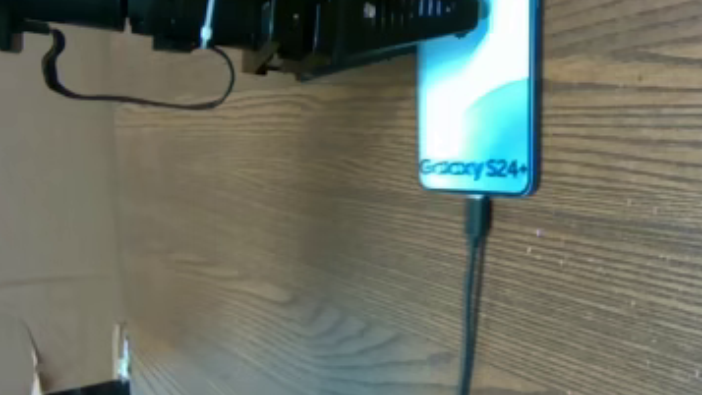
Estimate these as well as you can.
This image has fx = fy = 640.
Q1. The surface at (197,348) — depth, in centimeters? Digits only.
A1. 69.6

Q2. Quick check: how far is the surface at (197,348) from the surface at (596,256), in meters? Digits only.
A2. 0.514

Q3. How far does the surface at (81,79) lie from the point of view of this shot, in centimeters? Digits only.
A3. 86.6

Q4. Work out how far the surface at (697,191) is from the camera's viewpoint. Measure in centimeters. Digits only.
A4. 24.4

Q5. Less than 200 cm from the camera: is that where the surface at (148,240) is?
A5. yes

